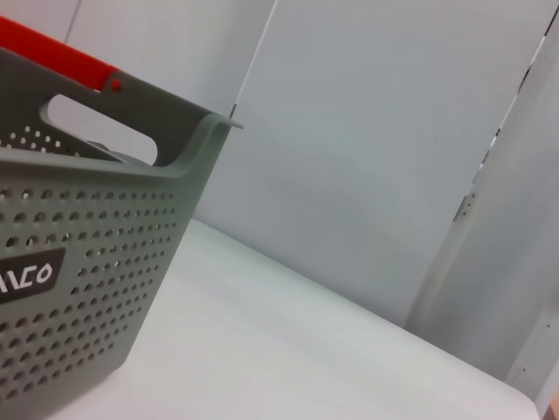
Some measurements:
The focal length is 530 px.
Would you say the spot at column 437, row 372 or the spot at column 410, row 152 is farther from the camera?
Answer:
The farther one is the spot at column 410, row 152.
What's the z-distance of the spot at column 531, row 55 from the camera?
Answer:
About 77.1 cm.
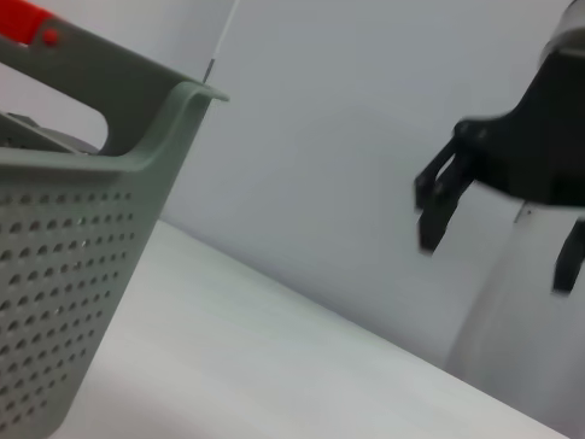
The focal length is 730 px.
Would you say the spot at column 395, row 54 or the spot at column 65, row 141 is farther from the camera?
Answer:
The farther one is the spot at column 395, row 54.
What's the z-distance of the spot at column 480, row 63 from the camera?
Answer:
About 81.3 cm.
